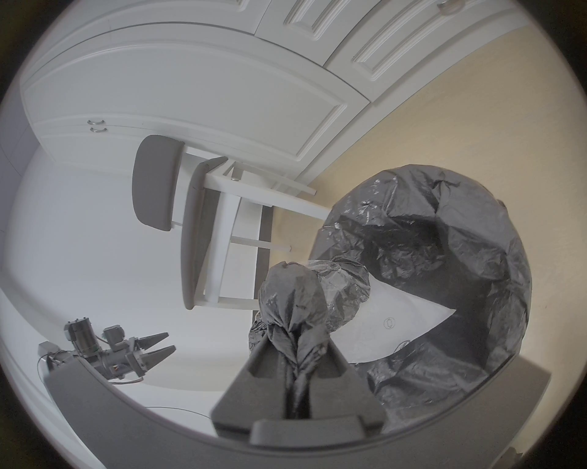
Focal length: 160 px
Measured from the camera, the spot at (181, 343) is seventy-two centimetres away.
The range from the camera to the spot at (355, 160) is fifty-two centimetres.
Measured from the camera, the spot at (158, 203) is fifty-two centimetres away.
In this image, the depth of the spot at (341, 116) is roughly forty-two centimetres.
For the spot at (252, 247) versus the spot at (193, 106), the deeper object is the spot at (252, 247).
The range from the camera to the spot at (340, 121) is forty-four centimetres.
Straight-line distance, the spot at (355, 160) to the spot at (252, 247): eighty-six centimetres.
